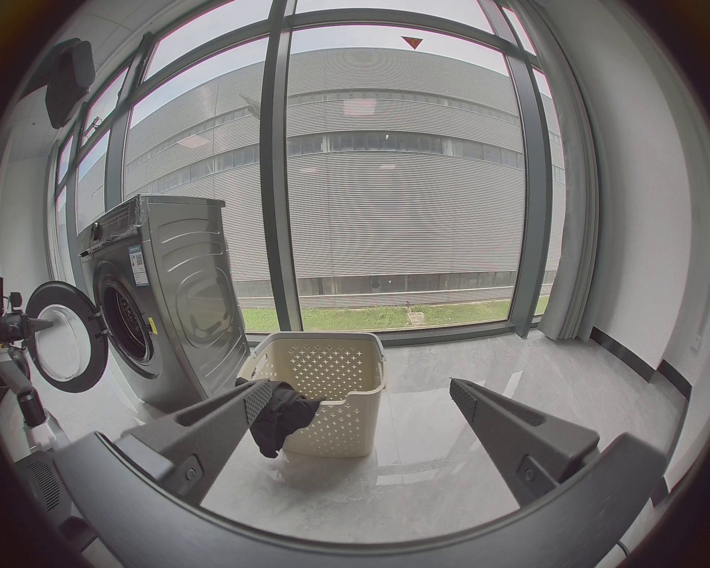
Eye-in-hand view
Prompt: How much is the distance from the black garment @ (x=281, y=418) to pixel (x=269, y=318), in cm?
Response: 80.5 centimeters

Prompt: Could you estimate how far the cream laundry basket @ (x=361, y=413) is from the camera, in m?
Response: Roughly 0.407 meters.

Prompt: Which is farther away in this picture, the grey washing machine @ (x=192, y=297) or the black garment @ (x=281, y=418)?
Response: That would be the grey washing machine.

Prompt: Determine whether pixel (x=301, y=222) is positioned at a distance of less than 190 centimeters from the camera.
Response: Yes.

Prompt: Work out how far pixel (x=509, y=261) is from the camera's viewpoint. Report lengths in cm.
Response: It's about 101.7 centimeters away.

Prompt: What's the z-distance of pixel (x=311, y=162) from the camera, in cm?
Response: Roughly 83.3 centimeters from the viewpoint.

